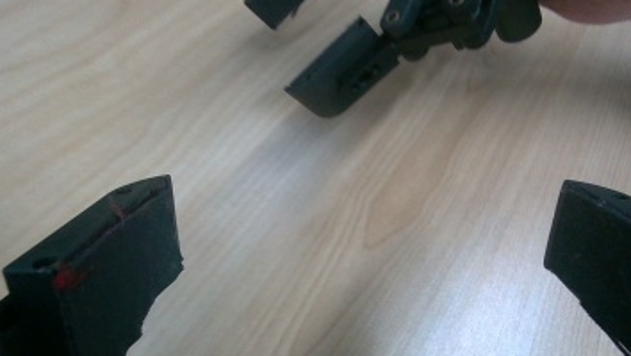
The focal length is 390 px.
1. How far does pixel (512, 282) lie from the point of view of this shot? Use m. Return JSON.
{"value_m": 0.174}
2. Of the two, pixel (127, 72) and pixel (562, 289), which one is farther back? Return JSON.
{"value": "pixel (127, 72)"}
3. Depth of pixel (567, 169) from the viewer? Use m. Return JSON.
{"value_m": 0.212}
4. Measure how far pixel (526, 34) and pixel (189, 248) are from each other. Use m. Return JSON.
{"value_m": 0.202}
5. How far away from the viewer does pixel (202, 189) sit? Use m. Return JSON.
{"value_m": 0.190}
6. How distant is pixel (562, 289) from pixel (567, 169)? Use m. Return JSON.
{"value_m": 0.073}
7. Determine whether pixel (526, 34) is positioned farther from the camera than pixel (189, 248). Return JSON.
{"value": true}
